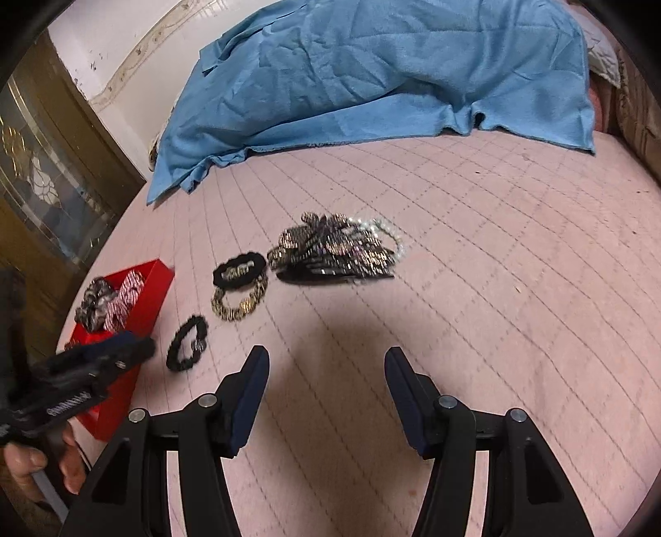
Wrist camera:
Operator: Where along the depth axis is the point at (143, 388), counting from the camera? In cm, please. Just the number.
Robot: 20.4
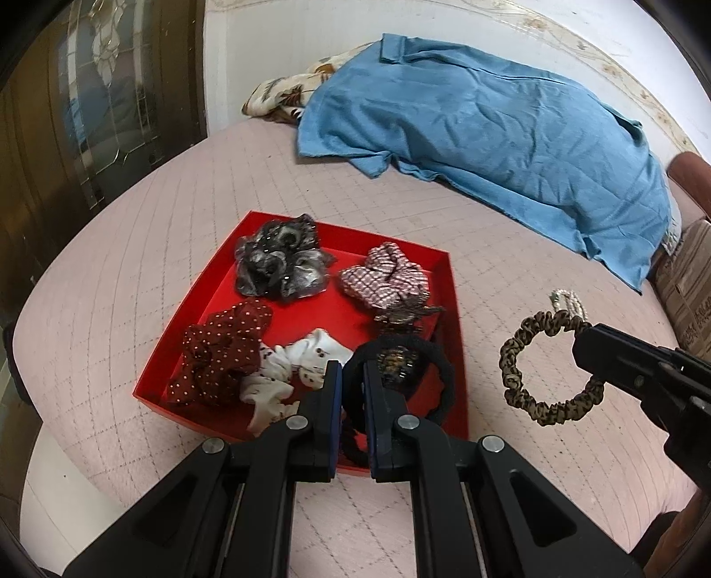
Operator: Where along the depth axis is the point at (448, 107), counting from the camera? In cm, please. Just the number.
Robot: 44.4
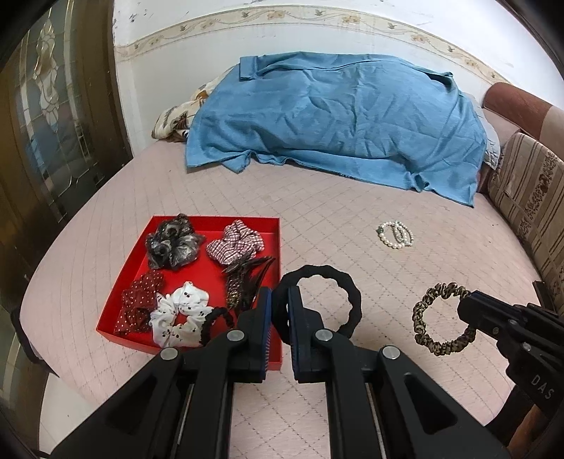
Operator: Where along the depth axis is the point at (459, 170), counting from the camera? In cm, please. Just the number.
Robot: 50.1
